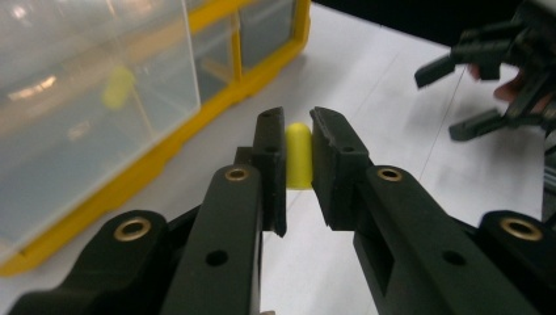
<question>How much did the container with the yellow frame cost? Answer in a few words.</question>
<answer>Can't tell from the photo.</answer>
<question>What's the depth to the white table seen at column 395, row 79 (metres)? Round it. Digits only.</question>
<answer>0.39</answer>
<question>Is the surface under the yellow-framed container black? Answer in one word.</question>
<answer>No</answer>
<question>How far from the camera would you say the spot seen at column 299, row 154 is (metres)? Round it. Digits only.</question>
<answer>0.10</answer>
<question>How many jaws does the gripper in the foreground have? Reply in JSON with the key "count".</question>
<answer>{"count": 2}</answer>
